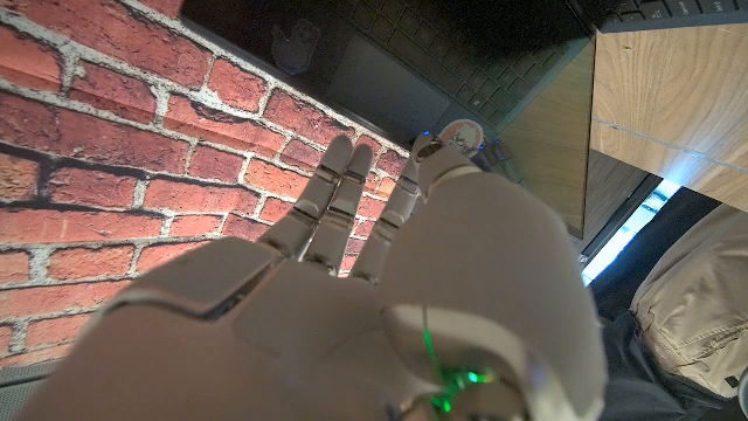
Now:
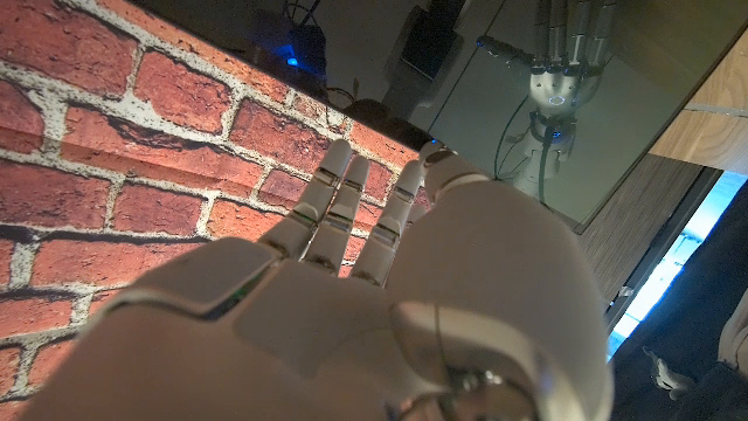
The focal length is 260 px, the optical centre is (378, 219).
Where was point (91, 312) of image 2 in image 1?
[171, 229]
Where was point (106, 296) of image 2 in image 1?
[181, 219]
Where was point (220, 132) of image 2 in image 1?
[257, 111]
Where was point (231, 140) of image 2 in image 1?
[265, 117]
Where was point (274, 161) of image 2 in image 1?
[293, 133]
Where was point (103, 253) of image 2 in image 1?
[182, 190]
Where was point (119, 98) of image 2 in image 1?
[199, 89]
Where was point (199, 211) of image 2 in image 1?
[240, 166]
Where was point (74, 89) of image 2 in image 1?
[174, 84]
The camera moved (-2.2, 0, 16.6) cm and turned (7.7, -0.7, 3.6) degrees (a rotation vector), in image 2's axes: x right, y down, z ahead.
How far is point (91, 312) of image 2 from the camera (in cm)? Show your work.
Match in image 1: (171, 229)
Lens distortion: small
Without the rotation = (171, 229) rotated by (-7.7, 0.7, -3.6) degrees = (175, 277)
Disparity in x = 175 − 91 = 84 px
Pixels from centre = 175 − 378 = -203 px
Depth = (focal length × move right − pixels from centre × move ahead) / disparity = (260 × (-2.2) − (-203) × 16.6) / 84 = (-572 − (-3369.8)) / 84 = 2797.8 / 84 = 33.3 cm
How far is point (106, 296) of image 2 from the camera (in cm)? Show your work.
Match in image 1: (181, 219)
Lens distortion: small
Without the rotation = (181, 219) rotated by (-7.7, 0.7, -3.6) degrees = (185, 266)
Disparity in x = 185 − 106 = 79 px
Pixels from centre = 185 − 378 = -193 px
Depth = (focal length × move right − pixels from centre × move ahead) / disparity = (260 × (-2.2) − (-193) × 16.6) / 79 = (-572 − (-3203.8)) / 79 = 2631.8 / 79 = 33.3 cm
